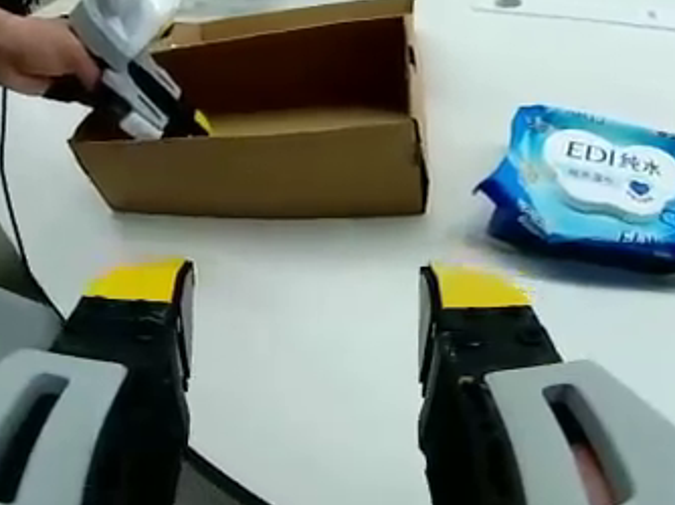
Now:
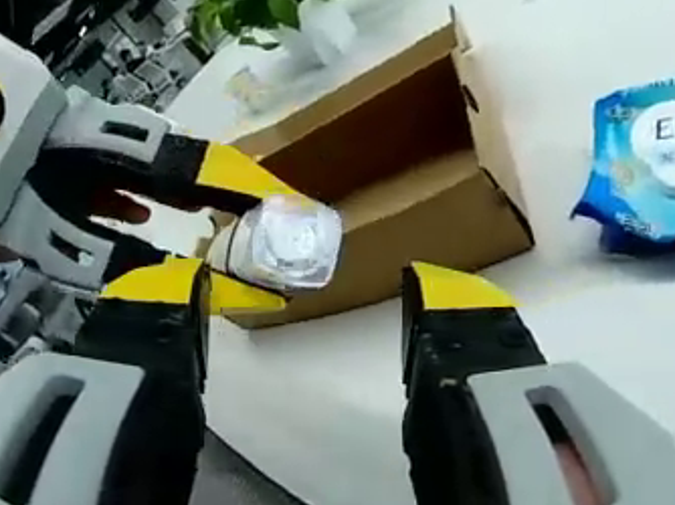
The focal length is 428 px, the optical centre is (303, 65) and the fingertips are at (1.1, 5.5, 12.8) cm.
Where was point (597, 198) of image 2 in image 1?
[504, 181]
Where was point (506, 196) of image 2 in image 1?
[420, 156]
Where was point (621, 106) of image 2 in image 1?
[541, 119]
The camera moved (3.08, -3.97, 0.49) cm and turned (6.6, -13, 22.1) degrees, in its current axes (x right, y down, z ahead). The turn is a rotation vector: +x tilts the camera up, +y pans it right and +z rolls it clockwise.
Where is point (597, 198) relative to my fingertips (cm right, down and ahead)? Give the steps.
Match in image 1: (504, 181)
Lens distortion: too large to triangulate
Depth ~ 18.7 cm
Right of the camera ~ 16.1 cm
Down from the camera ~ 7.4 cm
Offset = (right, down, depth) - fingertips = (16.1, 7.4, 18.7) - (1.1, 5.5, 12.8) = (15.0, 1.9, 5.9) cm
If I closed now, would that point be between the fingertips? no
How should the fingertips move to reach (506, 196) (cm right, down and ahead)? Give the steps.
Match in image 1: (420, 156)
Lens distortion: too large to triangulate
Depth ~ 22.6 cm
Right of the camera ~ 12.0 cm
Down from the camera ~ 7.8 cm
Offset = (right, down, depth) - fingertips = (12.0, 7.8, 22.6) - (1.1, 5.5, 12.8) = (10.9, 2.3, 9.8) cm
If I closed now, would that point be between the fingertips? no
